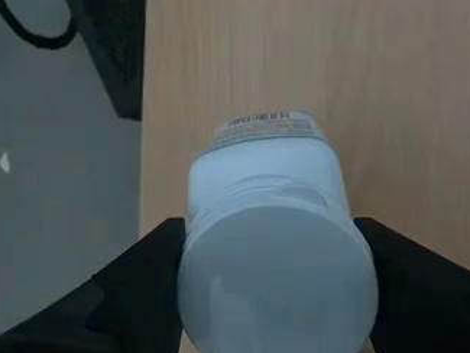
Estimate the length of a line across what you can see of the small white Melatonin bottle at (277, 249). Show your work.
Physical size ≈ 3.3 cm
Endpoints: (180, 266), (361, 236)
Size in pixels = √((361 - 180)² + (266 - 236)²) = 183 px
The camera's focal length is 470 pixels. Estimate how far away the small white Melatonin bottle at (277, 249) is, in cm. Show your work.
Depth = focal length · physical size / size in pixels = 470 · 3.3 / 183 = 8.5 cm
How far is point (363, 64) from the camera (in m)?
0.180
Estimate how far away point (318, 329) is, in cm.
8.4
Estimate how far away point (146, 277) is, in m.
0.076
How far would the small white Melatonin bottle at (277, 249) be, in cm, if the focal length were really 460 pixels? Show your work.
Depth = focal length · physical size / size in pixels = 460 · 3.3 / 183 = 8.3 cm
